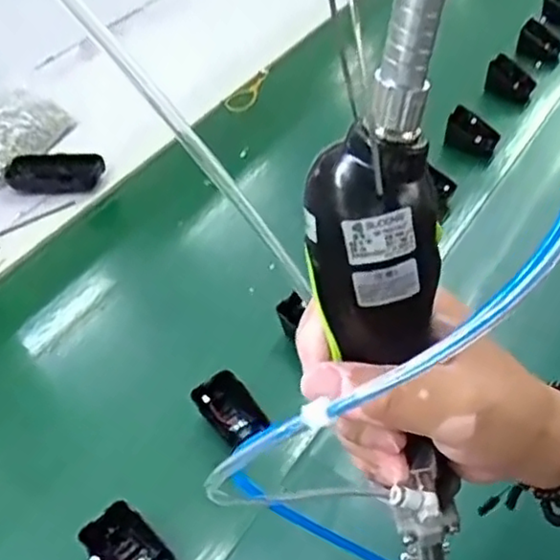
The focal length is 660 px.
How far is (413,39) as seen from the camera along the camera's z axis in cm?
19.8

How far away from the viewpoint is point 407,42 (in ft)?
0.65

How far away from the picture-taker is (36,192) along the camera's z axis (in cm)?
84.8

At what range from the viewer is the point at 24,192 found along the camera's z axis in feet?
2.80

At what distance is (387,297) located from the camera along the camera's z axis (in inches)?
9.24

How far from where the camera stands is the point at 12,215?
32.85 inches

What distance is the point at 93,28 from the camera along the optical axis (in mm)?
299
